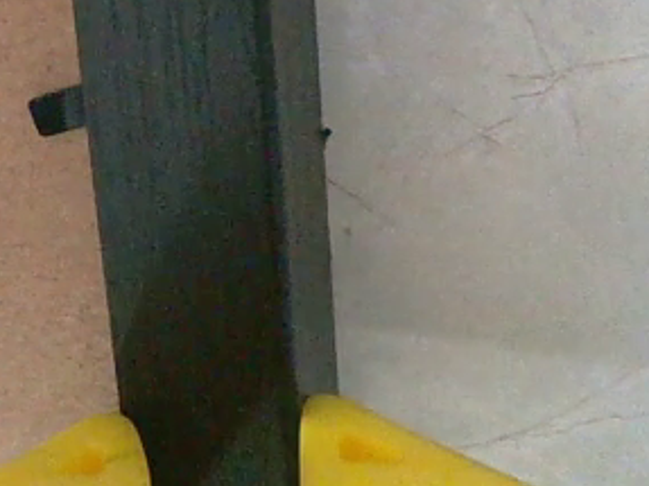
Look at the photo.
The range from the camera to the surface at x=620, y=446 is 111 millimetres.
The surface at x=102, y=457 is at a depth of 81 millimetres.
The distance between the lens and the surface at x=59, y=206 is 112 millimetres.
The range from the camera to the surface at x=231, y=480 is 90 millimetres.
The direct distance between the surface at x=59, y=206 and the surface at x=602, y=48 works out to 67 millimetres.
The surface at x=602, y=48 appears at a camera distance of 96 millimetres.
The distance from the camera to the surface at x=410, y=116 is 101 millimetres.
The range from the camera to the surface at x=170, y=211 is 84 millimetres.
